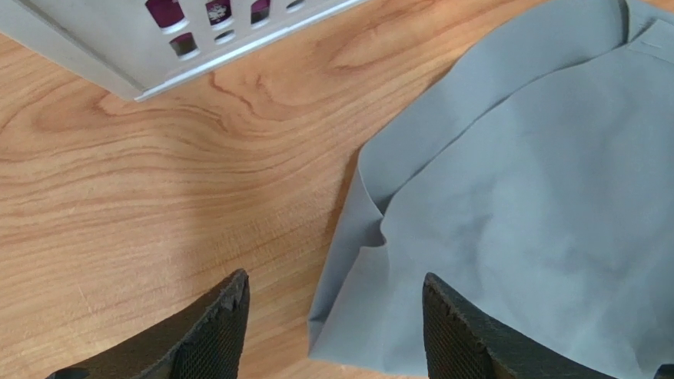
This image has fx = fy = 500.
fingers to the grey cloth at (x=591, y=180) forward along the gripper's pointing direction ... 2.7 inches
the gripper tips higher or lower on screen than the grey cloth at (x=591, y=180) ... Lower
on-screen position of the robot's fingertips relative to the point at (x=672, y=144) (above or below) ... Below
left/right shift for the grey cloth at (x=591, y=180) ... Right by 4.2 inches
